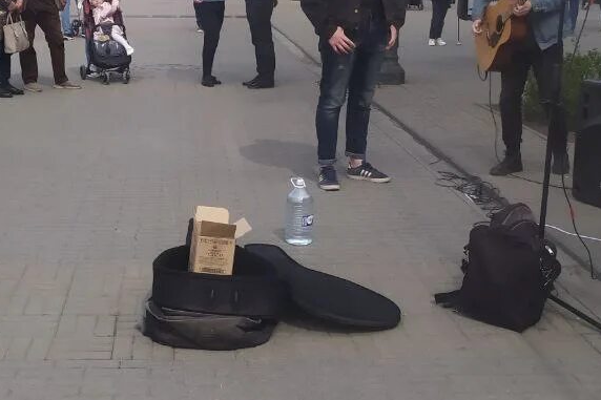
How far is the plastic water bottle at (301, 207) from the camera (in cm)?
580.1
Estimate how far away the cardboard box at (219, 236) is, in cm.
456.2
